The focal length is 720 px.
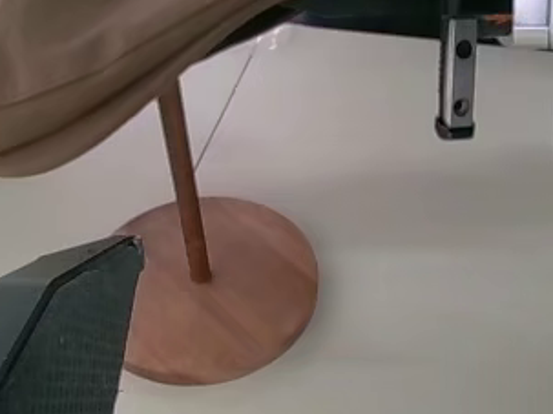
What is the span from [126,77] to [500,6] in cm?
12.5

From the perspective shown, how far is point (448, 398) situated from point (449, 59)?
0.659 feet

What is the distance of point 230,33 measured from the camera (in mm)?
256

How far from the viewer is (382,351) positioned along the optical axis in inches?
15.33

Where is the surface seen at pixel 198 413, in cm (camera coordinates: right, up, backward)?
(-3.9, -10.4, -36.5)

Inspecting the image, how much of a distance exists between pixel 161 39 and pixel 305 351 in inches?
8.22

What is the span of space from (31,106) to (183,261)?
0.193 metres

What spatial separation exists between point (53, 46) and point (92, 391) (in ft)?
0.626

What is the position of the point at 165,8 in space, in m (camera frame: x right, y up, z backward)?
(-0.036, 0.066, -0.239)

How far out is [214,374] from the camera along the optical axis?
37.6 cm

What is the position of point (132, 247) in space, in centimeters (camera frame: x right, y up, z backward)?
(-2.0, -0.6, -10.4)

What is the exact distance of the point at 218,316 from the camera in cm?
40.0

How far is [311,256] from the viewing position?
434 millimetres

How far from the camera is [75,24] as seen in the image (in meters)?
0.253

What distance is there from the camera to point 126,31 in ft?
0.793

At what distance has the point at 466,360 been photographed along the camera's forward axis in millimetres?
384

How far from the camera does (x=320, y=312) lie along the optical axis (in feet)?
1.350
